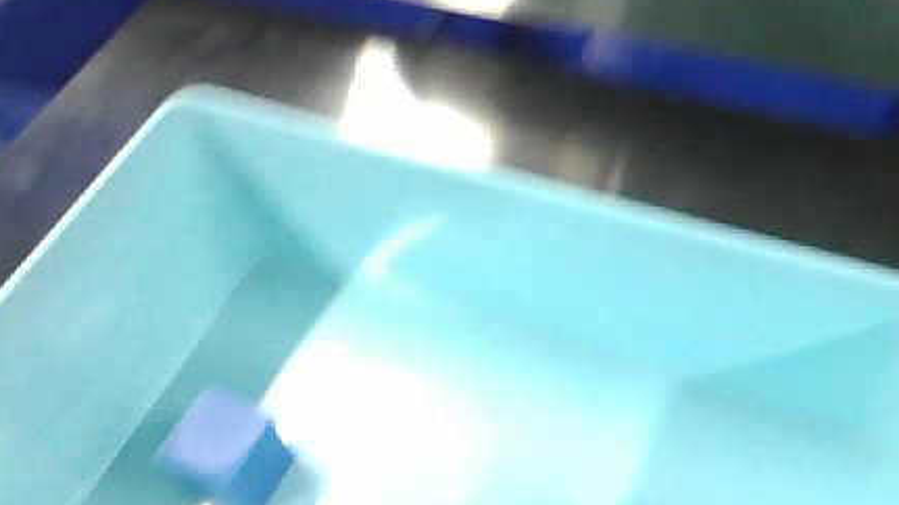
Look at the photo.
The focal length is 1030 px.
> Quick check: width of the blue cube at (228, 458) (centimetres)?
4.6 centimetres
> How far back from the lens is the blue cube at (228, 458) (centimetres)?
38.9 centimetres
